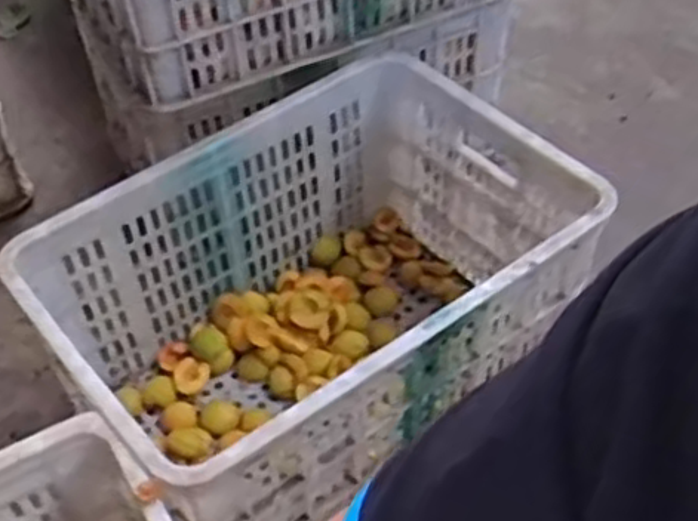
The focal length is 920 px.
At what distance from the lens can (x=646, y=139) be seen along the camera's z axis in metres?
1.331

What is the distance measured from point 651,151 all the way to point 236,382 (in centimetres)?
68.1

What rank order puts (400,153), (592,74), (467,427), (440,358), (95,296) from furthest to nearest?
1. (592,74)
2. (400,153)
3. (95,296)
4. (440,358)
5. (467,427)

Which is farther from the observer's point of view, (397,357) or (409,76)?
(409,76)

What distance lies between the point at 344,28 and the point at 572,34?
0.625 m

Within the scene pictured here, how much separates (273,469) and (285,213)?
1.296 feet

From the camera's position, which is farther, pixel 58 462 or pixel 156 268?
pixel 156 268

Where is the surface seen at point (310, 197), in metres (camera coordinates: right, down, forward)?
(-0.047, -0.076, 1.122)

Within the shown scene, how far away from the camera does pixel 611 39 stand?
1.469m

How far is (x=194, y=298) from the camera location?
3.604 ft

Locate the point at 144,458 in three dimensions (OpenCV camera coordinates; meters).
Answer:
(-0.163, 0.157, 0.716)

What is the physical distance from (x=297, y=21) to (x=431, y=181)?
0.820ft

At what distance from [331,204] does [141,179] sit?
0.933 feet

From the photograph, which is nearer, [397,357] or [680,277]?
[680,277]

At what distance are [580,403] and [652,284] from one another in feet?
0.125

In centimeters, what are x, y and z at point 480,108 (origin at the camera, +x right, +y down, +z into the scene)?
(13.7, -15.8, 98.5)

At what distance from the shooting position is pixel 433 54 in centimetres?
115.2

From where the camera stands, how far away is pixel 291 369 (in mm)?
1066

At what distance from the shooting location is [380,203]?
1194 millimetres

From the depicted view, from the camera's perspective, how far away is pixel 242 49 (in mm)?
1011

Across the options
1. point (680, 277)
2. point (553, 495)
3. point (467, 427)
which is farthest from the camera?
point (467, 427)

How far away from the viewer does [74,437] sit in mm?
749

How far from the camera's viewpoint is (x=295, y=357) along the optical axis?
1.067m
